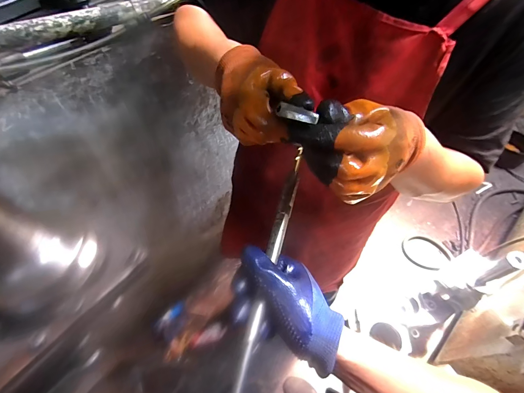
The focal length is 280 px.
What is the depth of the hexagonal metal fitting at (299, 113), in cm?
25.3
